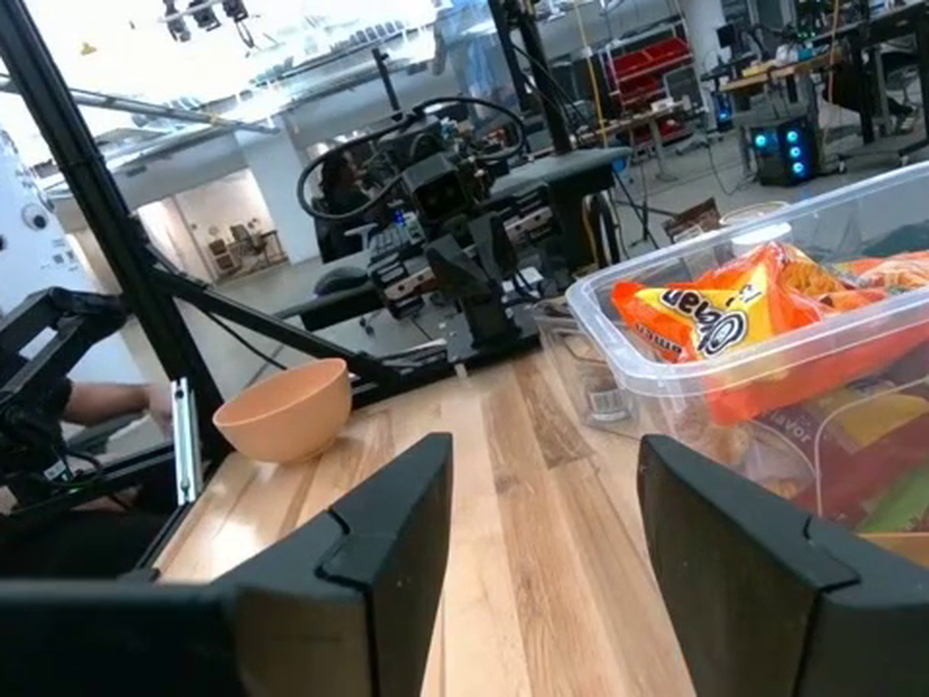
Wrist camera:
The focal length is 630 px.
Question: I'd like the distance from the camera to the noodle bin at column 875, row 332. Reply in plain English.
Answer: About 9.1 inches.

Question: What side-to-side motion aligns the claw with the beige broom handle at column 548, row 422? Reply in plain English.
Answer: The camera can't see the beige broom handle from here.

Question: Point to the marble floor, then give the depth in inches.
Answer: This photo doesn't show any marble floor.

